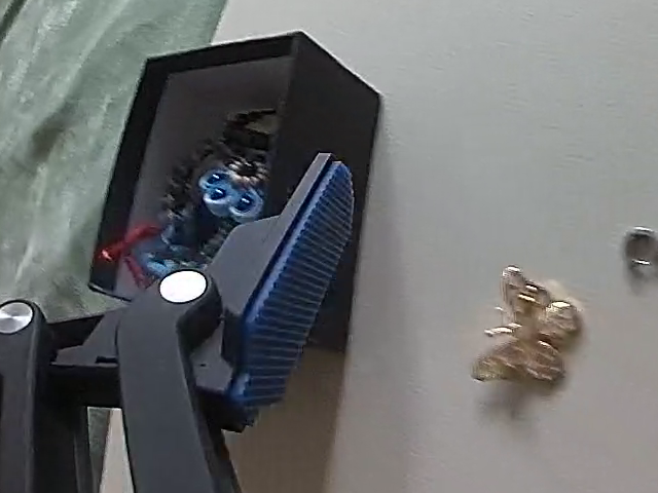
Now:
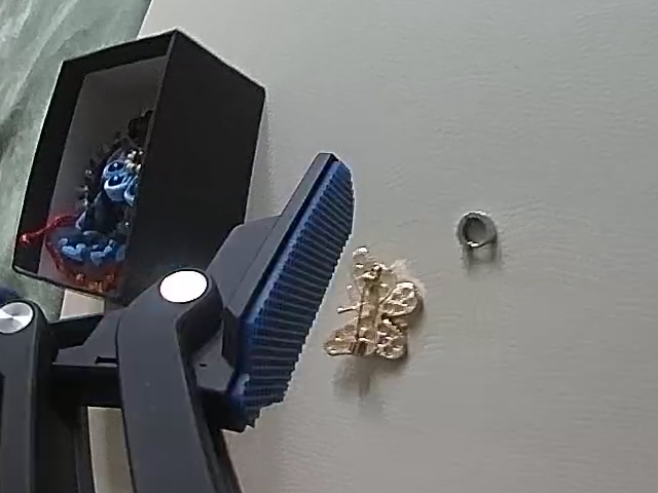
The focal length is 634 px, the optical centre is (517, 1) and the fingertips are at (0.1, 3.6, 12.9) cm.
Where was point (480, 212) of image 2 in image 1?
[646, 229]
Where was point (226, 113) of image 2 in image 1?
[346, 123]
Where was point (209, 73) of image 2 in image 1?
[331, 79]
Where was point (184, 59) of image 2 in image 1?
[309, 63]
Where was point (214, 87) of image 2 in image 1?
[335, 95]
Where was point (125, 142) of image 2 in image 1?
[220, 149]
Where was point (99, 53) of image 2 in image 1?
[192, 52]
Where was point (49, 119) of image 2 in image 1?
[131, 121]
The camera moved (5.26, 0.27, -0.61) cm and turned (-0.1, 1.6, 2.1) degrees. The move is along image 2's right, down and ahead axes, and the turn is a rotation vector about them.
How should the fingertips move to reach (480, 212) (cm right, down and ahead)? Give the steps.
Same point in image 1: (646, 229)
Lens distortion: large, but it mostly cancels out here
Corrected for the turn = (646, 229) rotated by (0.1, -1.6, -2.1) degrees = (636, 222)
Parallax in x = 636 - 480 = 156 px
Pixels from centre = 636 - 517 = 119 px
Depth = (focal length × move right - pixels from centre × move ahead) / parallax = (634 × 5.26 - 119 × (-0.61)) / 156 = (3334.84 - (-72.59)) / 156 = 3407.43 / 156 = 21.8 cm
Right of the camera ≈ -1.3 cm
Down from the camera ≈ 7.6 cm
Offset = (right, down, depth) - fingertips = (-1.3, 7.6, 21.8) - (0.1, 3.6, 12.9) = (-1.4, 4.0, 8.9) cm
Is that point where the fingertips would close? no
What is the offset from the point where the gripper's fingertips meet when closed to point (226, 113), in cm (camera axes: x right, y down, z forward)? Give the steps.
Same point in image 1: (346, 123)
Lens distortion: too large to triangulate
Depth by eye ≈ 25.4 cm
Right of the camera ≈ -12.8 cm
Down from the camera ≈ 4.9 cm
Offset = (right, down, depth) - fingertips = (-12.8, 4.9, 25.4) - (0.1, 3.6, 12.9) = (-12.9, 1.3, 12.5) cm
Is that point where the fingertips would close? no
